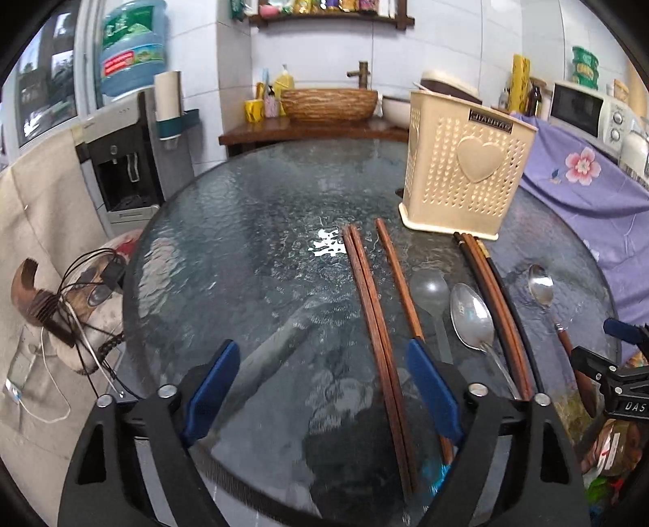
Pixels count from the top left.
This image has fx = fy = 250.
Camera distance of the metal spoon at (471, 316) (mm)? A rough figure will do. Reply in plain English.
The camera is separated from the metal spoon at (471, 316) by 162 mm.
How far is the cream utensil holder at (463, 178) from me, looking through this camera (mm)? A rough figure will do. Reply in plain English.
The estimated depth of the cream utensil holder at (463, 178) from the camera is 222 mm.
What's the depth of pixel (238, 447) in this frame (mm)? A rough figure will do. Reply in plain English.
Pixel (238, 447) lies at roughly 113 mm from the camera.
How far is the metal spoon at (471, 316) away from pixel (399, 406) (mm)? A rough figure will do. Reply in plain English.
The distance from the metal spoon at (471, 316) to pixel (399, 406) is 87 mm.
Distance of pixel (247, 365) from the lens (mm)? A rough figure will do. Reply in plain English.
Seen from the camera, pixel (247, 365) lies at a depth of 157 mm.
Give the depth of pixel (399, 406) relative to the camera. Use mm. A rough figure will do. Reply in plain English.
From the lens, pixel (399, 406) is about 131 mm away.
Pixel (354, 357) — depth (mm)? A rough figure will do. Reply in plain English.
Measured from the camera, pixel (354, 357) is 162 mm away.
